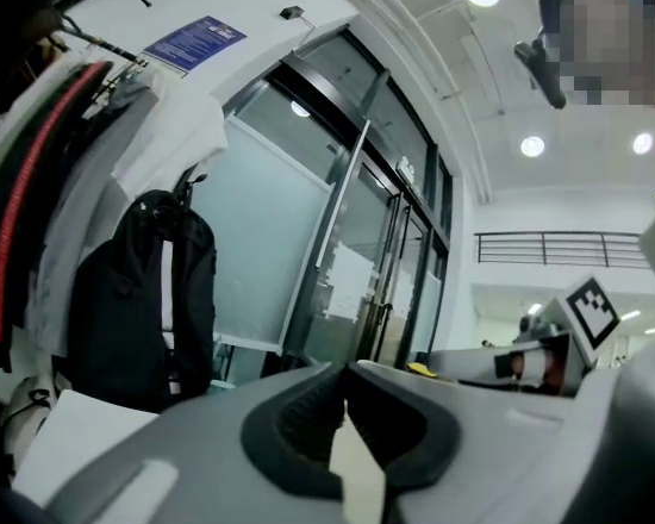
depth check: the spot at pixel (x=450, y=270) vs the spot at pixel (x=370, y=267), which is farther -> the spot at pixel (x=450, y=270)
How far is the spot at pixel (x=391, y=255) from where the picture was taken? -> 1.8 m
Is the spot at pixel (x=378, y=264) nearer than 3 m to the camera or not? Answer yes or no. -> yes
distance camera the spot at pixel (x=492, y=266) -> 3.1 m
Estimate the distance from the camera to the spot at pixel (x=349, y=110). -> 1.4 m
Estimate the distance that separates the spot at pixel (x=378, y=264) and the spot at pixel (x=450, y=270). -> 2.0 m
Find the distance between the spot at pixel (x=275, y=266) and the camera. -> 1.1 m
